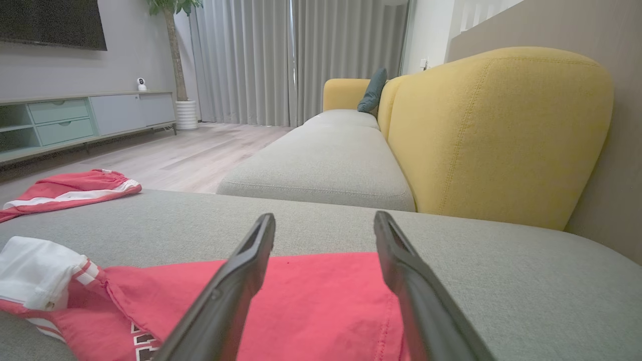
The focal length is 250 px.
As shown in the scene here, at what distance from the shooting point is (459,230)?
0.40 m

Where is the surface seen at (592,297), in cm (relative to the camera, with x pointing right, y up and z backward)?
(31.0, -11.0, -26.4)

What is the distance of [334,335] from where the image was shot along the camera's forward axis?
19.4 cm

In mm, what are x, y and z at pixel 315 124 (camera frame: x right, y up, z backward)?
(-39, 488, -1587)

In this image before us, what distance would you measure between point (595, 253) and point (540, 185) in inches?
7.10

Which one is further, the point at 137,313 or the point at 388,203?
the point at 388,203

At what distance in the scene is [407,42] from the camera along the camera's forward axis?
306.3cm

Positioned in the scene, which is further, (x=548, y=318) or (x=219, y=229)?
(x=219, y=229)

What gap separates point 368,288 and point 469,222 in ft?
0.98

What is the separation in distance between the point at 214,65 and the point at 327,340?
4406 millimetres

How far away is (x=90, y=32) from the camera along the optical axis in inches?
82.05

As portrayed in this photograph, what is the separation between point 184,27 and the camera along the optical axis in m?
3.32

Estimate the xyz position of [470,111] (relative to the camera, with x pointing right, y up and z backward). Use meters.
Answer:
(0.299, 0.179, -0.490)

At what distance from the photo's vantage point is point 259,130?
354.3 centimetres

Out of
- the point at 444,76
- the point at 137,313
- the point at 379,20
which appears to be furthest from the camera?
the point at 379,20

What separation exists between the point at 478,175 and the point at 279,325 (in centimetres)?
50.8

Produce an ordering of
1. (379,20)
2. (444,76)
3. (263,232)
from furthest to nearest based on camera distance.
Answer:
1. (379,20)
2. (444,76)
3. (263,232)

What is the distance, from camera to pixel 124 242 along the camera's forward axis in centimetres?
32.9

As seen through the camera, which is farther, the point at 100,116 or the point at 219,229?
the point at 100,116

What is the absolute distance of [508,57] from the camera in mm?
455

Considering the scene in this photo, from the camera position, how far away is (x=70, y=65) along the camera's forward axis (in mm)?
2032

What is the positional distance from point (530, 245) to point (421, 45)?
8.194 ft

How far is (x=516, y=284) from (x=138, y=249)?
464 mm
